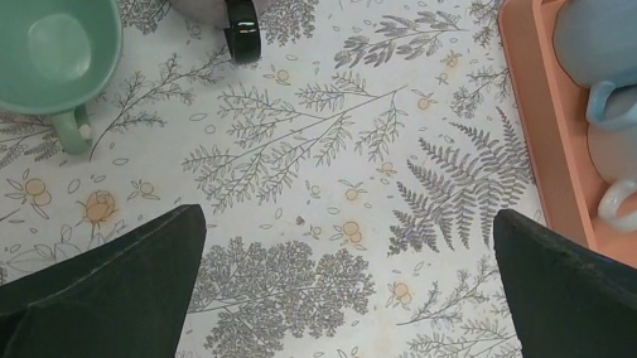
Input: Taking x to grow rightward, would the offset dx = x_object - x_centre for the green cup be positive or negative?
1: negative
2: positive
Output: 1
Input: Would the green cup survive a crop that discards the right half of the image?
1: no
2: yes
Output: 2
